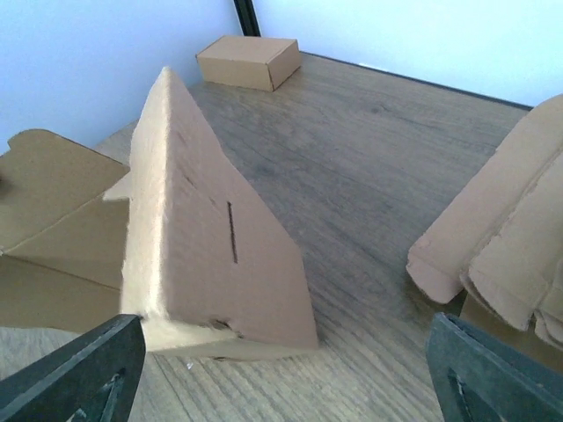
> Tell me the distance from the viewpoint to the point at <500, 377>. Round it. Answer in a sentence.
The point at <500, 377> is at a depth of 6 cm.
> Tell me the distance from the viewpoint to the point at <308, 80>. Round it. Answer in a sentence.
The point at <308, 80> is at a depth of 62 cm.
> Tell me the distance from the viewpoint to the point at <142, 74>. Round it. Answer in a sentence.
The point at <142, 74> is at a depth of 70 cm.
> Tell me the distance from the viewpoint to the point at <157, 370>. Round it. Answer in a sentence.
The point at <157, 370> is at a depth of 32 cm.
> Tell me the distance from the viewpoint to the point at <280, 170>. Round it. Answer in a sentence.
The point at <280, 170> is at a depth of 47 cm.
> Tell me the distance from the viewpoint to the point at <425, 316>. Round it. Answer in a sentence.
The point at <425, 316> is at a depth of 30 cm.
